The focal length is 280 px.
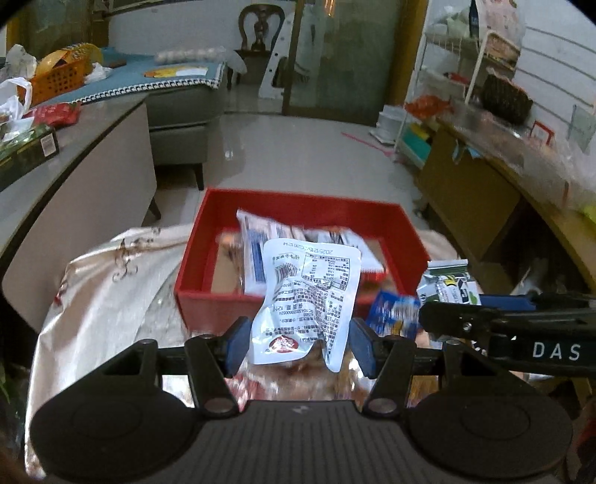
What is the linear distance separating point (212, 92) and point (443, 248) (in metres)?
0.691

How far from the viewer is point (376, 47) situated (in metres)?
1.339

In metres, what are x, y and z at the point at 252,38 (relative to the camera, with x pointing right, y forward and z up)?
(-0.459, 2.001, 2.105)

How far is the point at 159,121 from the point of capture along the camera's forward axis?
0.645m

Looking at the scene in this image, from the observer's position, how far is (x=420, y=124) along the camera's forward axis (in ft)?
3.445

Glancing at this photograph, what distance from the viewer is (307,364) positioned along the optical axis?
26.4cm

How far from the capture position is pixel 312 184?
1.019 metres

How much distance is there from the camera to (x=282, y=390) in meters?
0.241

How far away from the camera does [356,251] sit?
17.1 cm

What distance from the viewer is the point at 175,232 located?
359mm

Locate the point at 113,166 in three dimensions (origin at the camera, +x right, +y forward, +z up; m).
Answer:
(-0.350, 0.413, 0.174)

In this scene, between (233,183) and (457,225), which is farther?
(233,183)

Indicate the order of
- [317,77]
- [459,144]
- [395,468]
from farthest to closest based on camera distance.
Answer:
[317,77] > [459,144] > [395,468]

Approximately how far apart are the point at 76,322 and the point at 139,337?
0.085m

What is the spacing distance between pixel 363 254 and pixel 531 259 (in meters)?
0.591

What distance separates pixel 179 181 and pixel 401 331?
3.047 ft

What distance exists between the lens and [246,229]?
1.073ft

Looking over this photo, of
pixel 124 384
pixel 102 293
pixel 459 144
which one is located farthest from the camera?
pixel 459 144

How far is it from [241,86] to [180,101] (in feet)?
6.273

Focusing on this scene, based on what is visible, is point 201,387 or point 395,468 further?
point 201,387

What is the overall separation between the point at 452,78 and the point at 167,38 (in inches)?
103.58

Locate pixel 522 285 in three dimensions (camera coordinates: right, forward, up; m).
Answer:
(0.473, 0.451, -0.055)

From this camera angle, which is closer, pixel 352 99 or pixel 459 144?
pixel 459 144
